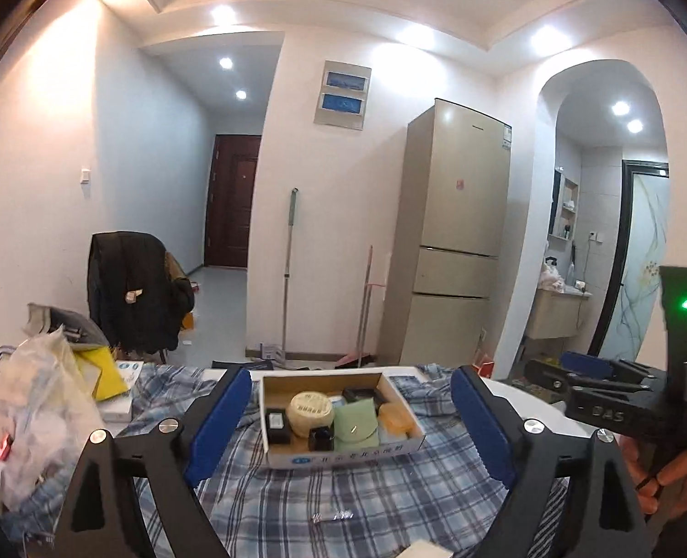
How far off is the point at (242,328) from the point at (524,311) (metres)? -> 2.24
Figure out whether the point at (284,256) or the point at (201,252) is nearer the camera. -> point at (284,256)
Camera-to-point at (415,265) range (metres)? -> 1.43
How far away from the viewer does the point at (477,87) sit (metres)? -> 1.64
Depth to the point at (242,328), please. In metres, please. -> 2.28
